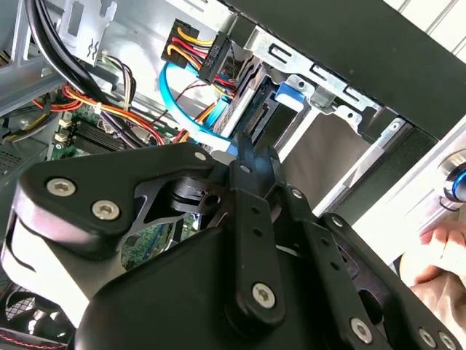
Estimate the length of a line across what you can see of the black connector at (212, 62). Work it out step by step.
Physical size ≈ 2.4 cm
Endpoints: (204, 81), (226, 35)
Size in the image = √((226 - 204)² + (81 - 35)²) = 51 px
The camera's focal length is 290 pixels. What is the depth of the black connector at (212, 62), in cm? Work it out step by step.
Depth = focal length · physical size / size in the image = 290 · 2.4 / 51 = 13.6 cm
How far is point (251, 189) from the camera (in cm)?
11.2
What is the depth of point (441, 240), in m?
0.411
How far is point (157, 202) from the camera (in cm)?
10.8
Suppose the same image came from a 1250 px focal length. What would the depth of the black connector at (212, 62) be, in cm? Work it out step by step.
Depth = focal length · physical size / size in the image = 1250 · 2.4 / 51 = 58.8 cm
